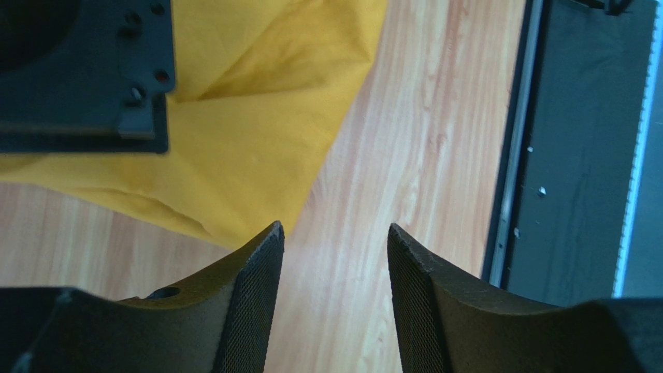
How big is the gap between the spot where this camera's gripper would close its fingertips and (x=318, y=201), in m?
0.09

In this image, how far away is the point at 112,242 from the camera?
0.20 m

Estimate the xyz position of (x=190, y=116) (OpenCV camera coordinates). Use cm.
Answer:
(-8.7, -4.4, 19.9)

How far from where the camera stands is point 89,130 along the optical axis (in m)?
0.09

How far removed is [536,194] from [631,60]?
158 millimetres

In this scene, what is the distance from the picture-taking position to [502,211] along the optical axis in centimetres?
28.1

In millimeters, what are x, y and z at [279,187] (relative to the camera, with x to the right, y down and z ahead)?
(-38, -2, 224)

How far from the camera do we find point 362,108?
0.799ft

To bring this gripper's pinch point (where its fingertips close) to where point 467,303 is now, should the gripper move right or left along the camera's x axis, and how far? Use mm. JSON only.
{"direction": "right", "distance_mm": 27}

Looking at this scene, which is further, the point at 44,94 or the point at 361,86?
the point at 361,86

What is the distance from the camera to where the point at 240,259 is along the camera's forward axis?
0.10 metres

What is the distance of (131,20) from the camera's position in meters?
0.10

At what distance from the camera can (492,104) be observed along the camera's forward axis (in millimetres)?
273

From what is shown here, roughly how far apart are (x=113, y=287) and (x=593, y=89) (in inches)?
16.01

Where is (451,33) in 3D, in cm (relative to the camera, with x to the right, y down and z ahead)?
(9.0, -12.2, 26.0)

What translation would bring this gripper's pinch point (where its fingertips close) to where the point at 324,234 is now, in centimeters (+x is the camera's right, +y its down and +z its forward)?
(-0.8, 1.3, 9.1)

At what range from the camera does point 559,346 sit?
0.04 metres

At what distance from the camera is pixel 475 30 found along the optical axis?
26.6 centimetres

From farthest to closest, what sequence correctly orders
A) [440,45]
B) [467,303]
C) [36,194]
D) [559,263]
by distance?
[559,263]
[440,45]
[36,194]
[467,303]

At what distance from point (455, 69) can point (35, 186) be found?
291mm

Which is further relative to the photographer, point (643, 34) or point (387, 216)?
point (643, 34)

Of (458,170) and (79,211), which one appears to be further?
(458,170)

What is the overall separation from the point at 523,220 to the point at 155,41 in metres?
0.29

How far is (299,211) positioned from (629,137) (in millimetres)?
313

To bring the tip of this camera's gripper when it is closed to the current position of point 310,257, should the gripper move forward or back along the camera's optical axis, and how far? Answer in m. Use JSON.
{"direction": "forward", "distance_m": 0.089}

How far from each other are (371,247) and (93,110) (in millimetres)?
195

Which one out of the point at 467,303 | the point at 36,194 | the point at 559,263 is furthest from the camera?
the point at 559,263
